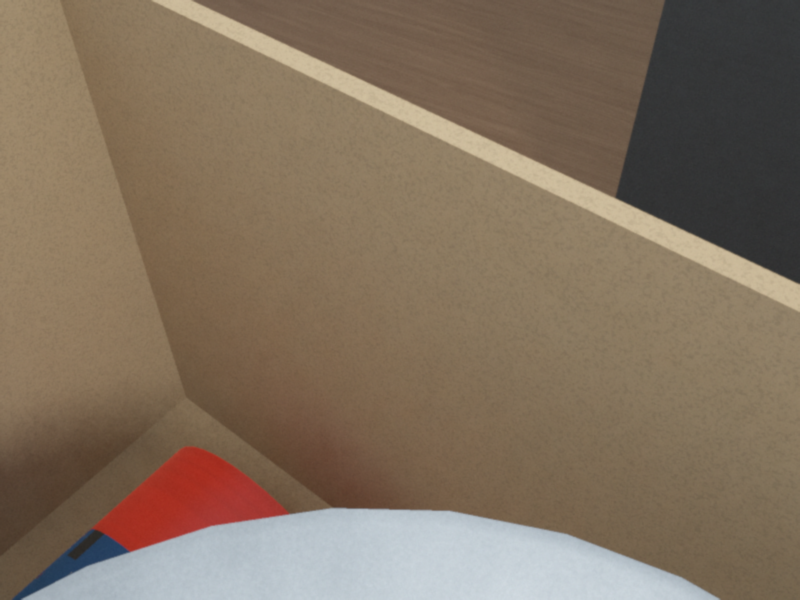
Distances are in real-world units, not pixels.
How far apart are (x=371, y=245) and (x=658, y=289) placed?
0.08m

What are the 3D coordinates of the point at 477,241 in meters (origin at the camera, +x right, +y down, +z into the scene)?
(0.018, -0.013, 0.195)

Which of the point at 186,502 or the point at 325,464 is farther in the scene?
the point at 325,464

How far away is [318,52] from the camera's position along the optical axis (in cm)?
228.0

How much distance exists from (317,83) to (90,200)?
13.4cm

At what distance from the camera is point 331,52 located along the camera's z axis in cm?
228.0

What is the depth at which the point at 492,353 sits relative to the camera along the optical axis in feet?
0.72

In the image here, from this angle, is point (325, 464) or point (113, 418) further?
point (113, 418)

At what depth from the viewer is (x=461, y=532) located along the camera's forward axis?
0.15 m

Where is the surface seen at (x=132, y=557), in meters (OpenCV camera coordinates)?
(-0.047, 0.045, 0.149)

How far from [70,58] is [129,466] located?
0.614ft

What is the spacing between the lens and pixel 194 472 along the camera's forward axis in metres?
0.28

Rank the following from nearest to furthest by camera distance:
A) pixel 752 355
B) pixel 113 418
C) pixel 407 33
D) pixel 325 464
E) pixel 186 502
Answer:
pixel 752 355
pixel 186 502
pixel 325 464
pixel 113 418
pixel 407 33

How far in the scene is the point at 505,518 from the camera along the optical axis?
268 millimetres

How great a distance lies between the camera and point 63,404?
0.34m

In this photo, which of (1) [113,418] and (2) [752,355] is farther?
(1) [113,418]

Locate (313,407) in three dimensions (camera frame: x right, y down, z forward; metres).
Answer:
(-0.032, 0.039, 0.312)

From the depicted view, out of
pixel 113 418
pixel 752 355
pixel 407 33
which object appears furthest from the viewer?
pixel 407 33

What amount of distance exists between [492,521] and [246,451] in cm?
24.3

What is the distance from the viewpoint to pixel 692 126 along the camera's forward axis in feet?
4.56

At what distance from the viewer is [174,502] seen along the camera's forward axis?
0.885ft

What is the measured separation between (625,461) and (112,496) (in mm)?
242

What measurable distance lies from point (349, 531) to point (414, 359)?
95mm
